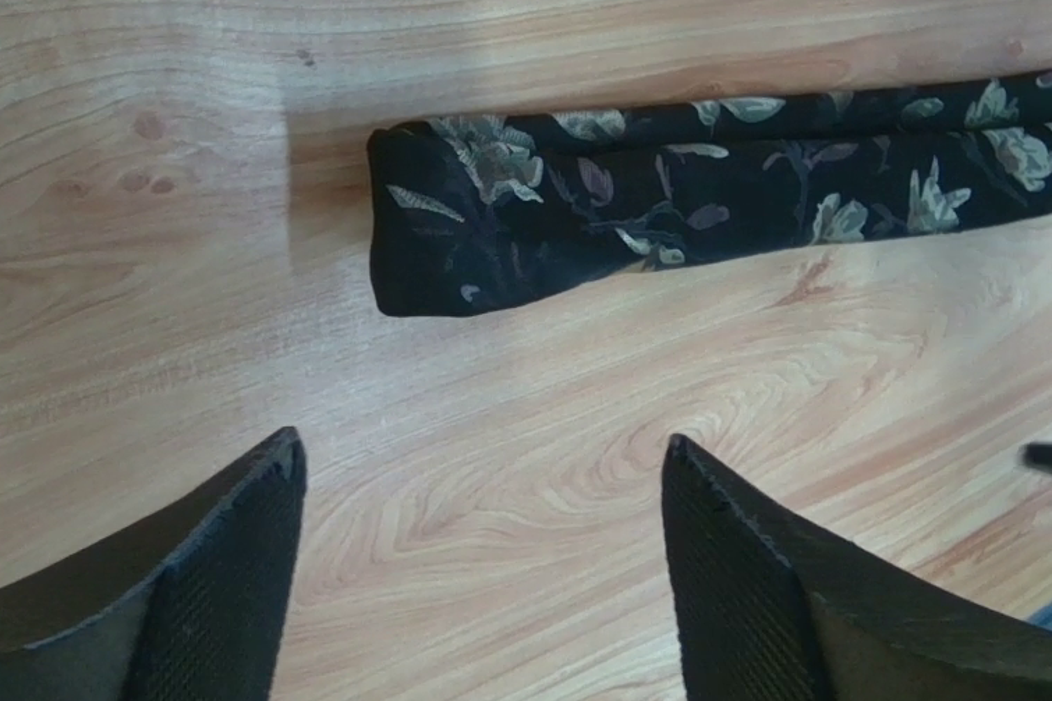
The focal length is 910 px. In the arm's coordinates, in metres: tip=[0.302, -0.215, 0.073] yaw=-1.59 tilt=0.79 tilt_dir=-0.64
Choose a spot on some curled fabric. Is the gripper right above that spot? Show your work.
Curled fabric: at (531, 204)
Where the gripper would land: (336, 355)
Gap right in the image ~ 0.040 m
Gap up in the image ~ 0.034 m
Image right, in the arm's axes = (cos(yaw), sin(yaw)) = (cos(-1.59), sin(-1.59)) = (-0.019, -1.000)
Image up, in the arm's axes = (-sin(yaw), cos(yaw)) = (1.000, -0.019)
Move = gap right * image right + gap up * image up = 0.040 * (-0.019, -1.000) + 0.034 * (1.000, -0.019) = (0.033, -0.041) m
Target = tip + move = (0.302, -0.215) + (0.033, -0.041) = (0.335, -0.256) m
Length of the move = sqrt(0.033**2 + (-0.041)**2) = 0.053 m
Lined up (within 0.02 m)? 0.053 >= 0.02, so no
